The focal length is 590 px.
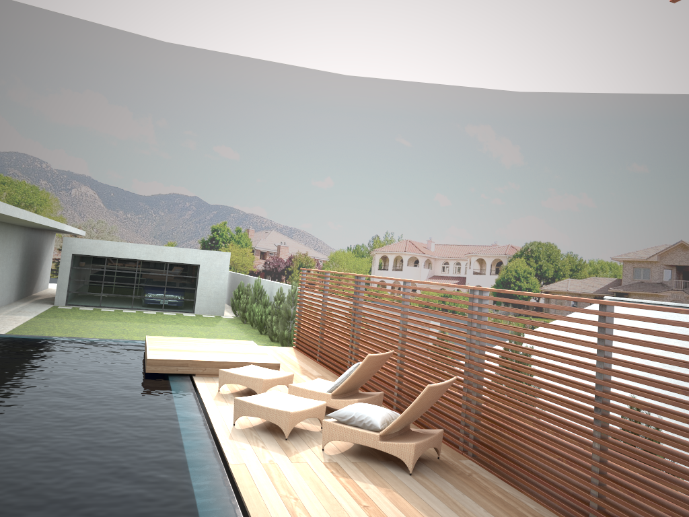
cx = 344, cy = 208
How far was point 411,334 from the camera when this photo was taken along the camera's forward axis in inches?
299

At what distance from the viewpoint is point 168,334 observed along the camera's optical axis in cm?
1797

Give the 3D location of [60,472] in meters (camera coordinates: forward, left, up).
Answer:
(4.74, 2.26, -2.10)

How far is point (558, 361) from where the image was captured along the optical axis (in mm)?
4948

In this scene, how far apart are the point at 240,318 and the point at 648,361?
15573 millimetres

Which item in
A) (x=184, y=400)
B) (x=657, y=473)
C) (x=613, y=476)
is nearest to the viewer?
(x=657, y=473)

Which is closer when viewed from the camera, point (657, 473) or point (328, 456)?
point (657, 473)

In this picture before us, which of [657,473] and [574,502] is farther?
[574,502]

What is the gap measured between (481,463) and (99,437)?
12.2 ft

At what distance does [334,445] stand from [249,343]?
5.45 meters

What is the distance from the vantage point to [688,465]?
3.72 metres

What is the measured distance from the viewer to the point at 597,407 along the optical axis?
453cm

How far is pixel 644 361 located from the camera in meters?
11.6

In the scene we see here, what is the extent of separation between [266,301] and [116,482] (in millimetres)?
15867

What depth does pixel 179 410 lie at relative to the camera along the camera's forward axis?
6950 millimetres

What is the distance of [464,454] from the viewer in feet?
20.1

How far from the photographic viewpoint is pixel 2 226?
20.2 m

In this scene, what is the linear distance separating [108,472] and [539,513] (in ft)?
11.4

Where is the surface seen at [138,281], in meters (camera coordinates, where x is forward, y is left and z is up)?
(25.16, 8.73, -3.09)

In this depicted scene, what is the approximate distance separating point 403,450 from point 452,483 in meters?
0.51

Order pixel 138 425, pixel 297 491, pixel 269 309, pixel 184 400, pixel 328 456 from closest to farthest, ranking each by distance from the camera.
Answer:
pixel 297 491 → pixel 328 456 → pixel 138 425 → pixel 184 400 → pixel 269 309

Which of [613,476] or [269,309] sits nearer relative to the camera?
[613,476]

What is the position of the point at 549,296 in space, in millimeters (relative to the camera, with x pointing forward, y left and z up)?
(5157, -1777, -763)
